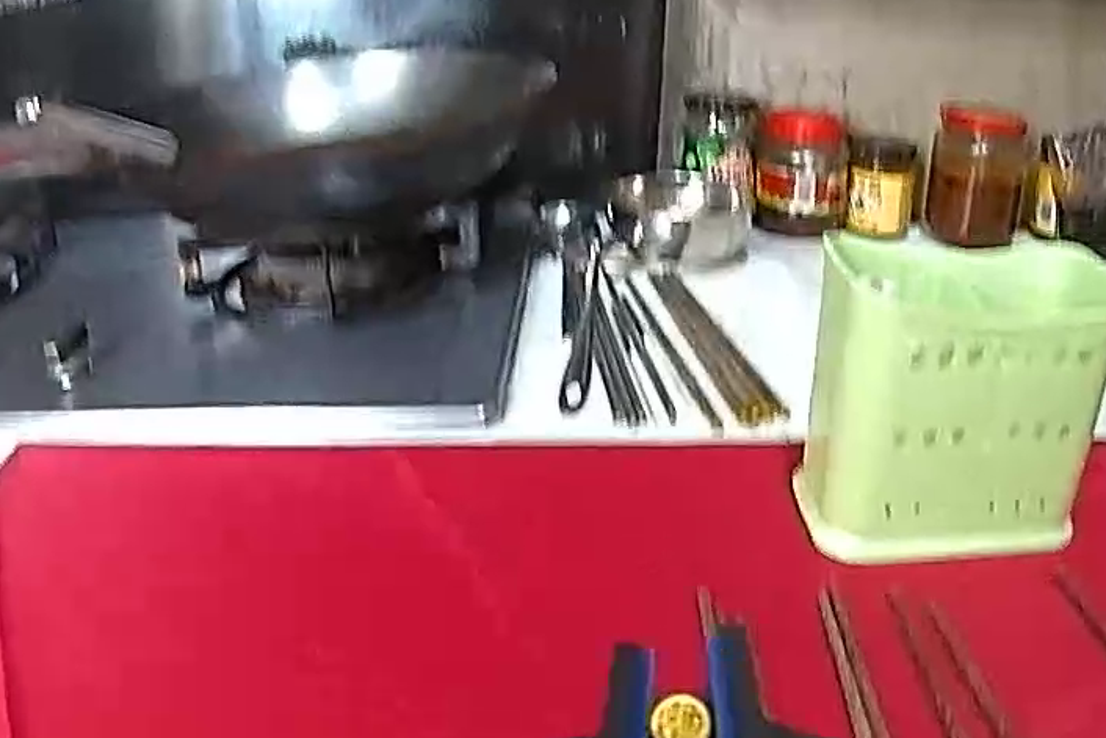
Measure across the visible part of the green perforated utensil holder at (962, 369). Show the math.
Real size ≈ 15.6 cm
Opposite edges: (941, 557), (979, 251)
Apparent size = √((979 − 941)² + (557 − 251)²) = 308 px
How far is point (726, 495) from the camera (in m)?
0.498
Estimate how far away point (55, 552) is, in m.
0.422
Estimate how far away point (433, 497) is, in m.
0.484
